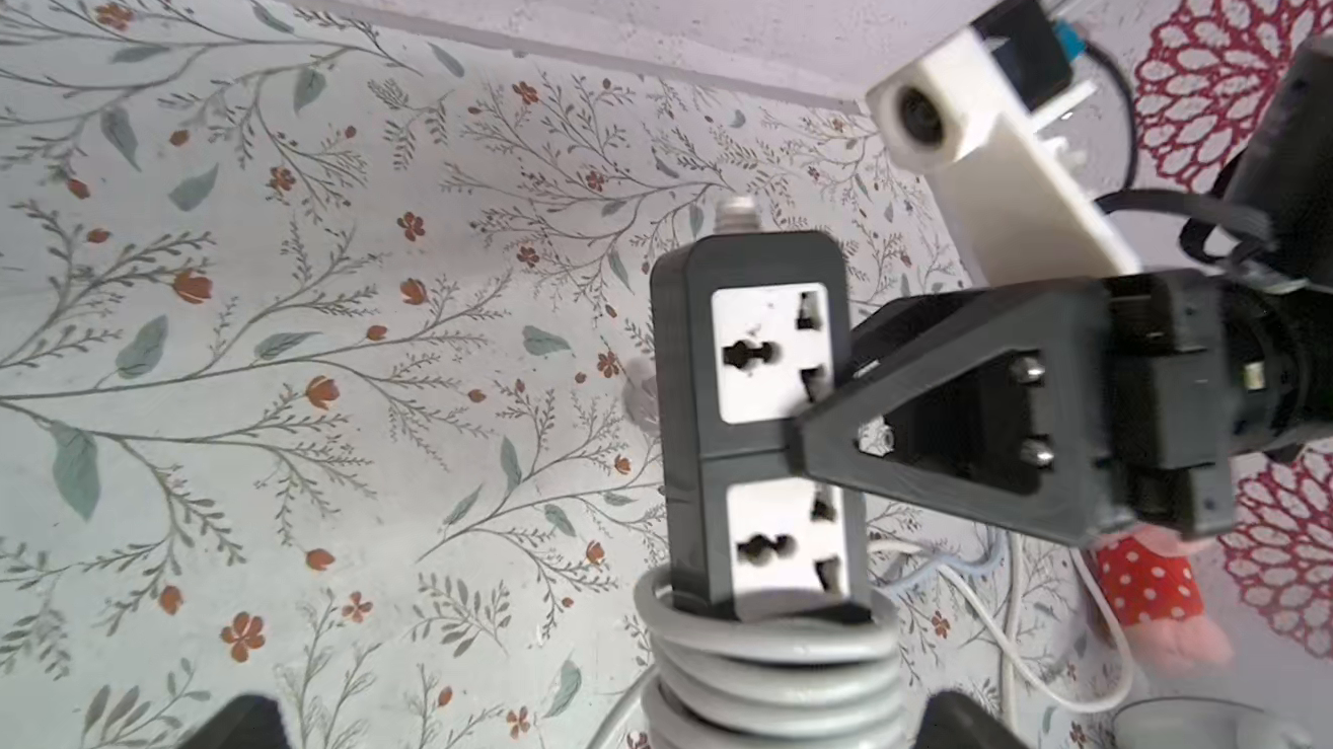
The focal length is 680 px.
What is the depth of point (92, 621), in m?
0.256
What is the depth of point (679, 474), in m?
0.183
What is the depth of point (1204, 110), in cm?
61.4
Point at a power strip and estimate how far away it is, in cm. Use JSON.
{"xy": [748, 294], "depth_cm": 17.7}
